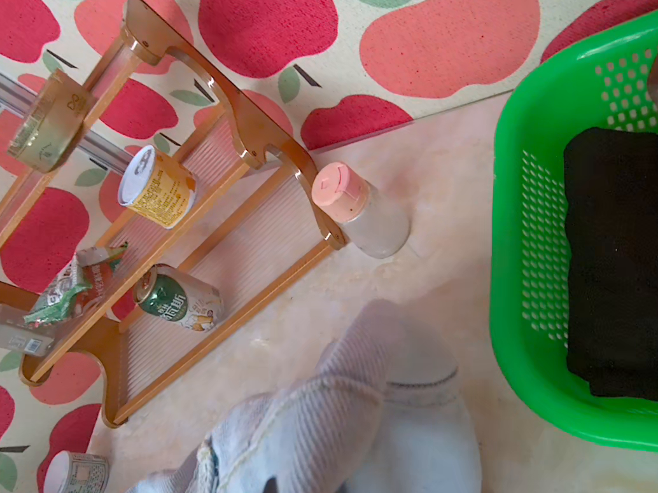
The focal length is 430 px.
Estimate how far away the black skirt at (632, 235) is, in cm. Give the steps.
True size: about 17.1 cm
Endpoints: (631, 132), (635, 398)
Size in pixels = sqrt((635 - 631)^2 + (398 - 132)^2) = 266 px
Distance from the camera = focal length * true size / size in pixels = 430 * 17.1 / 266 = 27.6 cm
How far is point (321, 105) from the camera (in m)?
0.596
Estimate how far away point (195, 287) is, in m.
0.594
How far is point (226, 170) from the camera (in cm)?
49.1
